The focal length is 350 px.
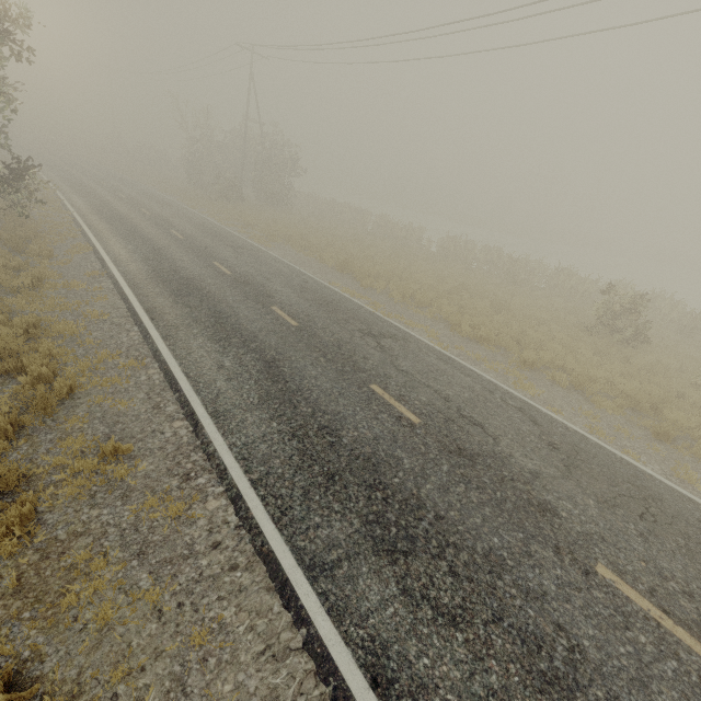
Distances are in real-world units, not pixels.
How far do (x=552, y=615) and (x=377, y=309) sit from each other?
10441 mm

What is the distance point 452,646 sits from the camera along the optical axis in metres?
3.88

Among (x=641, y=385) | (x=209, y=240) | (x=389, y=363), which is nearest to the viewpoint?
(x=389, y=363)

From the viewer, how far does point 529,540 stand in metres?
5.20

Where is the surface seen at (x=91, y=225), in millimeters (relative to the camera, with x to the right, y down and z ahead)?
(-12668, -6133, 17141)

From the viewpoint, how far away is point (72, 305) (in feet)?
32.4

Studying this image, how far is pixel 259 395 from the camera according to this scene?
729cm

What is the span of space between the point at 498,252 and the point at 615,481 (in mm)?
19133

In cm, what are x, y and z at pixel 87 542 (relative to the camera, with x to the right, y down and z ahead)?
(-332, 243, 442)

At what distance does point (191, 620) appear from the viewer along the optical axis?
3.89 meters

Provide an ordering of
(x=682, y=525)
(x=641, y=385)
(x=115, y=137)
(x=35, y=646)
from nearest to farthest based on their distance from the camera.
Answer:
(x=35, y=646) < (x=682, y=525) < (x=641, y=385) < (x=115, y=137)

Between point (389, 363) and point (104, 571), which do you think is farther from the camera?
point (389, 363)

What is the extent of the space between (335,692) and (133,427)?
5.06 meters

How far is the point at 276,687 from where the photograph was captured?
138 inches

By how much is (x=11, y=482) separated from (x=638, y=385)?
14812mm

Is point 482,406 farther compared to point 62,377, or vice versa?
point 482,406

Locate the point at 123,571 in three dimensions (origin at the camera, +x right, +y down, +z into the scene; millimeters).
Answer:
(-2728, 2649, 4207)

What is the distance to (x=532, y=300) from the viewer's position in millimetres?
18328

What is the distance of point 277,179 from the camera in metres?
32.5

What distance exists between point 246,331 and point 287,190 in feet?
87.9

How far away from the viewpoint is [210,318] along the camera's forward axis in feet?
33.1

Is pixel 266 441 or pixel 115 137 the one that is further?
pixel 115 137
